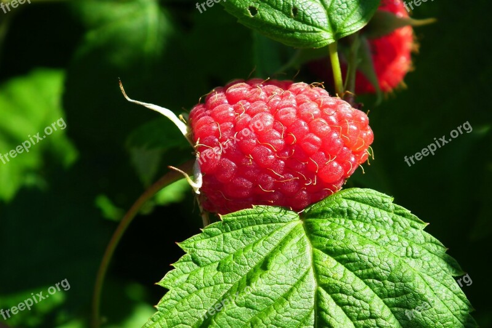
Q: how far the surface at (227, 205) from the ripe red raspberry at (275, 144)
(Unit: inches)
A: Approx. 0.4 in
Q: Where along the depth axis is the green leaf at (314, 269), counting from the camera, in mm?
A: Approx. 122 mm
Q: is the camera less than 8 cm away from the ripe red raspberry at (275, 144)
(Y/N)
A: N
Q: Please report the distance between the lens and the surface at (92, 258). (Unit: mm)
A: Approx. 186 mm
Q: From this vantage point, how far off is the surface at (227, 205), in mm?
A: Approx. 127 mm
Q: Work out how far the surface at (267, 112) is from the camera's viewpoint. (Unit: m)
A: Approx. 0.127 m
